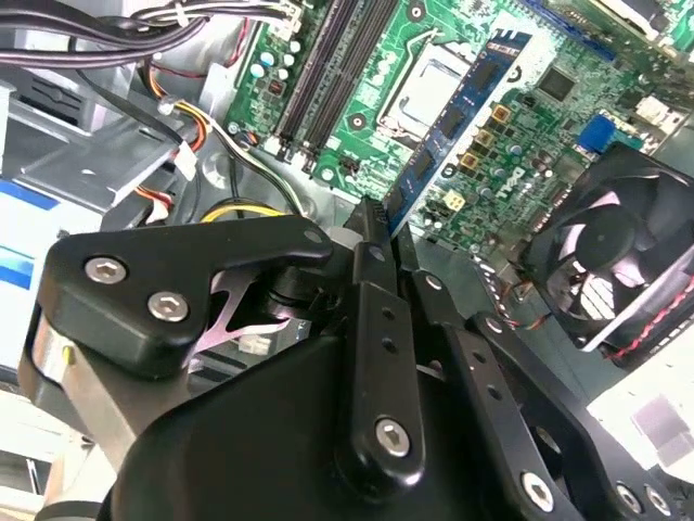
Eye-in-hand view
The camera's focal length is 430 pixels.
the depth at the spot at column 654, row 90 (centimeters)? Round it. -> 27 cm
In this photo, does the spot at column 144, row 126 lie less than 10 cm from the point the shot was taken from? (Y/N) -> N
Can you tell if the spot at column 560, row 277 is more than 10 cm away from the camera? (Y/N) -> Y
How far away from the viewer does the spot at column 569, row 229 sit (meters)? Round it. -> 0.26 m
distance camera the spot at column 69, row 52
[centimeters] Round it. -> 20 cm
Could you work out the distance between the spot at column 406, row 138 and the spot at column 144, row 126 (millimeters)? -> 164 mm
